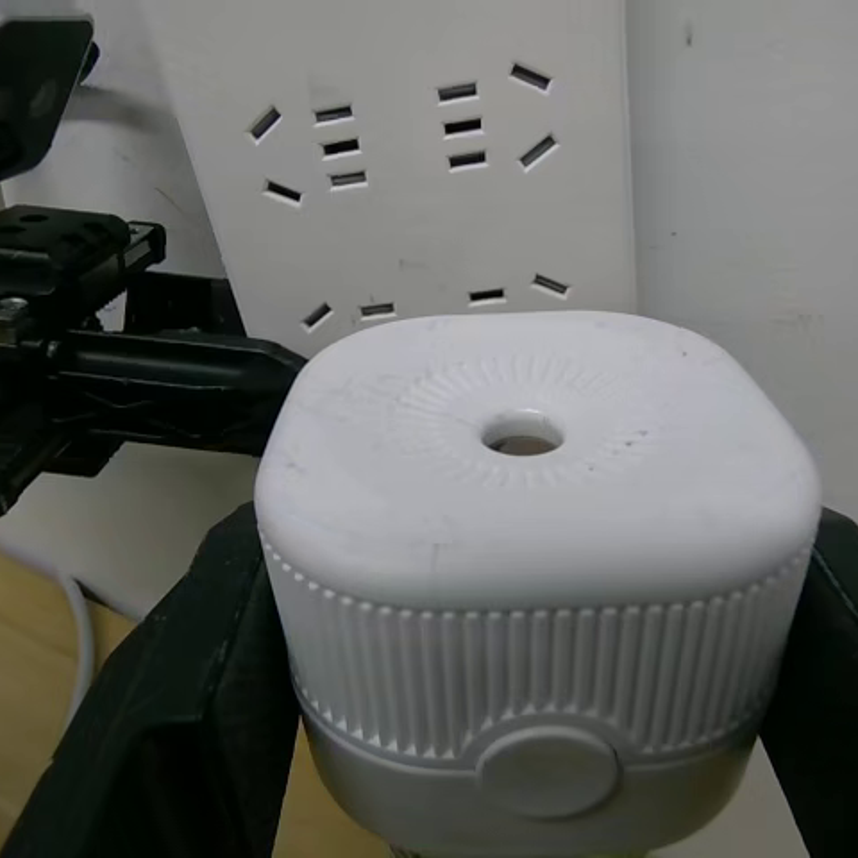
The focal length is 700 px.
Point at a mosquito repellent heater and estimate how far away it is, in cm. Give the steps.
Pixel: (535, 476)
Edge pixels: (272, 585), (805, 585)
Apparent size = 805 − 272 = 533 px
Real size ≈ 5.2 cm
Distance from the camera = focal length × real size ÷ apparent size = 700 × 5.2 ÷ 533 = 6.8 cm
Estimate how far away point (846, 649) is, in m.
0.065
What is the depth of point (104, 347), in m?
0.135
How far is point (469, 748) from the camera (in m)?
0.065
